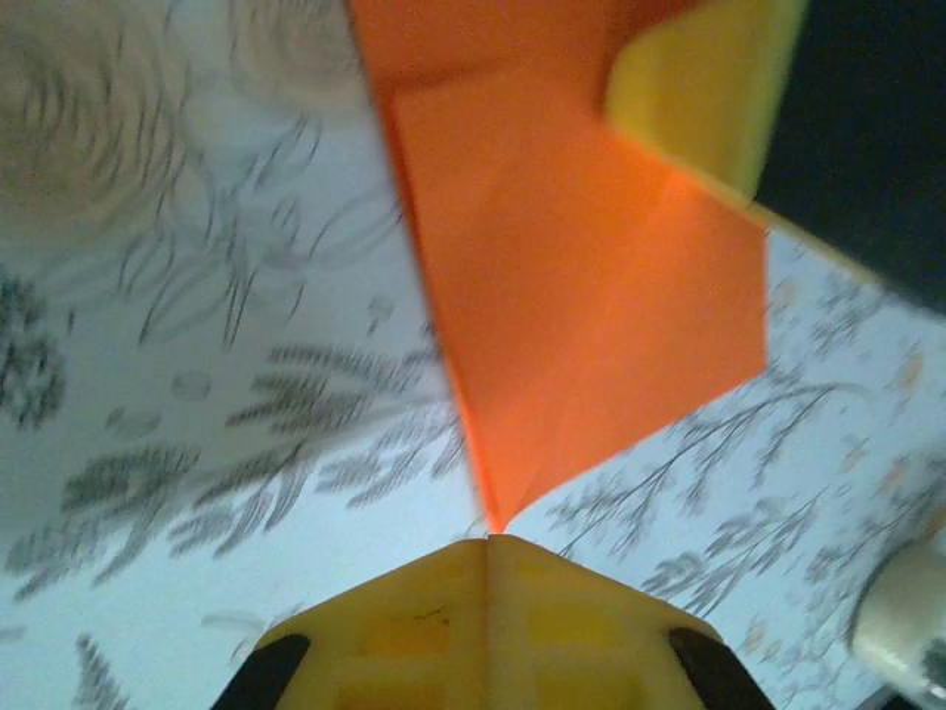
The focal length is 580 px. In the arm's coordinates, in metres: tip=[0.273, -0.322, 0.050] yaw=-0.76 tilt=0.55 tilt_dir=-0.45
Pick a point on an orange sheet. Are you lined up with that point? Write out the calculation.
Orange sheet: pixel (596, 289)
Spot straight below the gripper: (408, 481)
Offset right in the image ≈ 0.045 m
Offset up in the image ≈ 0.036 m
Image right, in the arm's axes = (cos(yaw), sin(yaw)) = (cos(-0.76), sin(-0.76)) = (0.725, -0.689)
Image up, in the arm's axes = (-sin(yaw), cos(yaw)) = (0.689, 0.725)
Move = offset right × image right + offset up × image up = 0.045 × (0.725, -0.689) + 0.036 × (0.689, 0.725) = (0.057, -0.005) m
Target = tip + move = (0.273, -0.322) + (0.057, -0.005) = (0.330, -0.327) m
Distance to move = √(0.057² + (-0.005)²) = 0.057 m
Lined up (within 0.02 m)? 0.057 ≥ 0.02, so no
